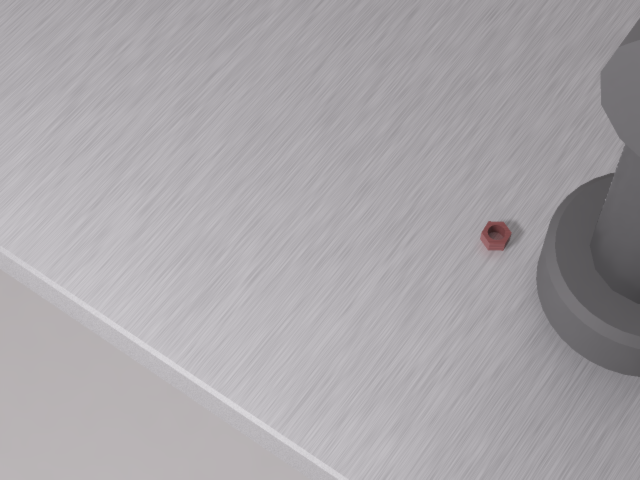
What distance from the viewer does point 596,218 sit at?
1.874 feet

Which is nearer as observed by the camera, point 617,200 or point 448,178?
point 617,200

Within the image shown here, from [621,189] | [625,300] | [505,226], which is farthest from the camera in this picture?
[505,226]

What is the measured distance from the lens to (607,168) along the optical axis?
0.629 metres

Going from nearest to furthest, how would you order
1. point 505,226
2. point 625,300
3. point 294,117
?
point 625,300 → point 505,226 → point 294,117

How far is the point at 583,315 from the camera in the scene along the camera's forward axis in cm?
54.8

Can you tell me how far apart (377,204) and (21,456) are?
81.4 cm

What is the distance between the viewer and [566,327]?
56.3 cm

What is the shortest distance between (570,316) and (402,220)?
0.103m

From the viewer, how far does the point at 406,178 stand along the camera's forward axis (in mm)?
626

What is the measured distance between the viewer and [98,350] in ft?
4.518

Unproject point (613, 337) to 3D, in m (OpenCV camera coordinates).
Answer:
(0.129, 0.043, 0.543)

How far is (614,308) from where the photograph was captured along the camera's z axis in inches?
21.53

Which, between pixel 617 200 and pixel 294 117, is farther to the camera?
pixel 294 117

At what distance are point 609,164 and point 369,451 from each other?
0.654 ft

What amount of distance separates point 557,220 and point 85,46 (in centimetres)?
27.5

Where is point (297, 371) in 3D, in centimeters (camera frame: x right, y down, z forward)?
(-1.0, 6.1, 57.1)

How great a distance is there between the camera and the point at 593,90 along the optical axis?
0.655m

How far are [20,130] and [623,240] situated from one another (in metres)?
0.314

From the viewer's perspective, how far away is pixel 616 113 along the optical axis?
443 millimetres

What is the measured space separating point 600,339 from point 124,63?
29.3cm

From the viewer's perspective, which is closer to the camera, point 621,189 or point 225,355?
point 621,189

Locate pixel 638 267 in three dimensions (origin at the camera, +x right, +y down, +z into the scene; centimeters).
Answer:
(13.6, 1.2, 52.7)
